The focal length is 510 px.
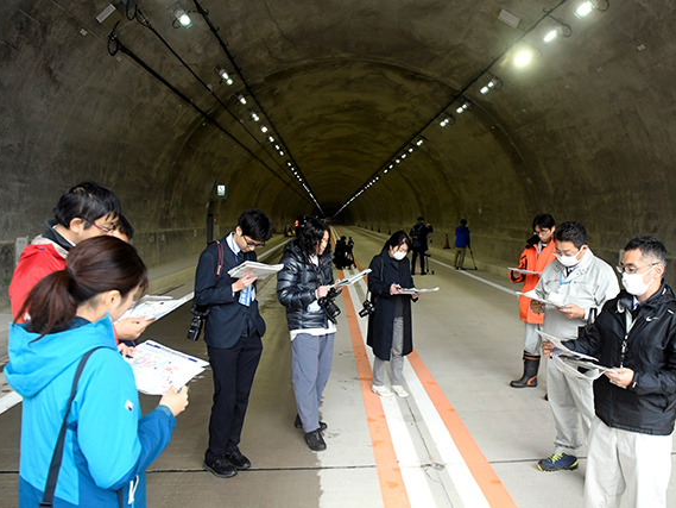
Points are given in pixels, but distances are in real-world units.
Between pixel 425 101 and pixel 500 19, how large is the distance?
24.0 ft

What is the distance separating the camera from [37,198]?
9740mm

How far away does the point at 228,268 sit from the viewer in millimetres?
3829

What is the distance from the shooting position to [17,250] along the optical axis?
361 inches

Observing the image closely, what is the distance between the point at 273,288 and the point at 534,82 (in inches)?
332

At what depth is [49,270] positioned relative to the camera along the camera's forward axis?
2.66 meters

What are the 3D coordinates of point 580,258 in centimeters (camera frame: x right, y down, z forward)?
(209, 4, 431)

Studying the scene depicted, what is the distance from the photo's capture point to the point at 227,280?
380 cm

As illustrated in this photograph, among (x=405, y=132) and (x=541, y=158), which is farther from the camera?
(x=405, y=132)

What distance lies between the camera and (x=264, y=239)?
12.7ft

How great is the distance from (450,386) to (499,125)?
11.9 metres

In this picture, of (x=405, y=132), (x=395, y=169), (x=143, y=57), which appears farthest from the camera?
(x=395, y=169)

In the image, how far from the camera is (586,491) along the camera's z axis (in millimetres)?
3026

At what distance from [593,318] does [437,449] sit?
169 centimetres

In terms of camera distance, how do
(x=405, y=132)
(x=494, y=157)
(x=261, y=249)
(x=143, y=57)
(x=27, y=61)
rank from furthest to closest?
(x=261, y=249), (x=405, y=132), (x=494, y=157), (x=143, y=57), (x=27, y=61)

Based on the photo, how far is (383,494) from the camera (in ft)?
11.8

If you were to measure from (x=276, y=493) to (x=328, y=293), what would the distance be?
1.55 metres

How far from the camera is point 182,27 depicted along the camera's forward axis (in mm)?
10261

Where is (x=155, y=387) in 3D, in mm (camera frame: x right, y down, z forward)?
(-878, 640, 2473)

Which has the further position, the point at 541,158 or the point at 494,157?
the point at 494,157

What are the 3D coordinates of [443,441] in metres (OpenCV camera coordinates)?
(0.92, 1.63, 4.40)

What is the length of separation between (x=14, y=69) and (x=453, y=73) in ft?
35.1

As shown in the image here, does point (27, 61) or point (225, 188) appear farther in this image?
point (225, 188)
